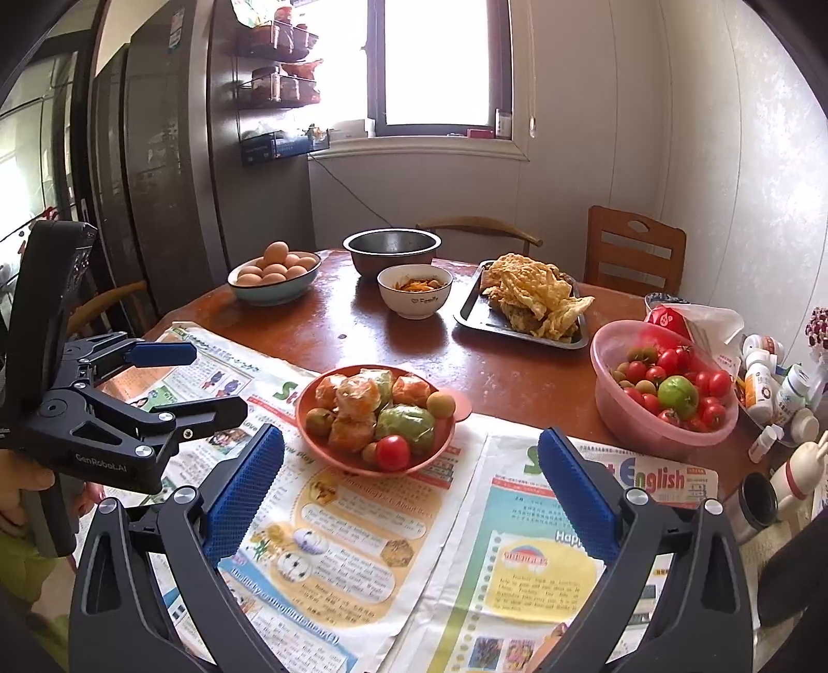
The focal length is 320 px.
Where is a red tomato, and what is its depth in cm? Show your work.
Pixel: (392, 449)
Edges: (375, 453), (410, 453)
Size in pixels = 410 − 375 = 35 px
True size ≈ 2.7 cm
Distance from the camera = focal length × true size / size in pixels = 320 × 2.7 / 35 = 24.7 cm
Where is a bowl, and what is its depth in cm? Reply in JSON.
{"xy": [636, 428], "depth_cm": 24.0}
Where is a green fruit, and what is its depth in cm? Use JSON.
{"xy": [677, 393], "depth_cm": 22.1}
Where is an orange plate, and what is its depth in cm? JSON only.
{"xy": [346, 461], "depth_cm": 26.0}
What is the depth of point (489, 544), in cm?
20.4
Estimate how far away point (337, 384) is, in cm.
30.1
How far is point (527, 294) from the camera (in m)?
0.439
